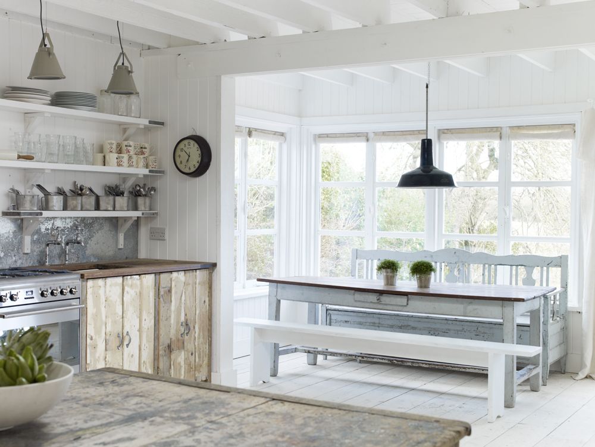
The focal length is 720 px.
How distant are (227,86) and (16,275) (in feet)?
6.87

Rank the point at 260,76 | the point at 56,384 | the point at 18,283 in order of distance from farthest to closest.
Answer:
the point at 260,76, the point at 18,283, the point at 56,384

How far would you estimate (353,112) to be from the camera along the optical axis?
7.48 m

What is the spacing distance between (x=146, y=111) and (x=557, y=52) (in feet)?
11.7

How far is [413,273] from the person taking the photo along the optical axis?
5.70 m

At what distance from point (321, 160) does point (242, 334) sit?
207cm

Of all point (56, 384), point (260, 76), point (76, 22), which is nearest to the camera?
point (56, 384)

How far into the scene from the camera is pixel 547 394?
5570 millimetres

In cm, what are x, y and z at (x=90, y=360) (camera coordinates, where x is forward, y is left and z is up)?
(452, 129, -86)

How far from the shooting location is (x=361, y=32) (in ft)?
15.5

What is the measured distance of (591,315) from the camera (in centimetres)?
611

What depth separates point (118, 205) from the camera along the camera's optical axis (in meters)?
5.37

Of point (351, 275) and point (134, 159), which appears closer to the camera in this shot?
point (134, 159)

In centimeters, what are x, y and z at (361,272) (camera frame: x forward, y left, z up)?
(745, -66, -51)

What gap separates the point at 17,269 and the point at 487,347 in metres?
3.15

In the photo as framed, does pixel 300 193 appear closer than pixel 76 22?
No

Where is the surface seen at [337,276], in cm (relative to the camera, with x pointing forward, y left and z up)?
(771, -43, -56)

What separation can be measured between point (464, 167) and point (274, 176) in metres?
1.93

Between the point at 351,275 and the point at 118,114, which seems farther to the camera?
the point at 351,275

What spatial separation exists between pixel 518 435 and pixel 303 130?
4197 millimetres

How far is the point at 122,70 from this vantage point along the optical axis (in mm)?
4707

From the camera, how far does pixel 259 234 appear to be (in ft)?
23.9

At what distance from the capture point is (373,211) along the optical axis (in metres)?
7.46
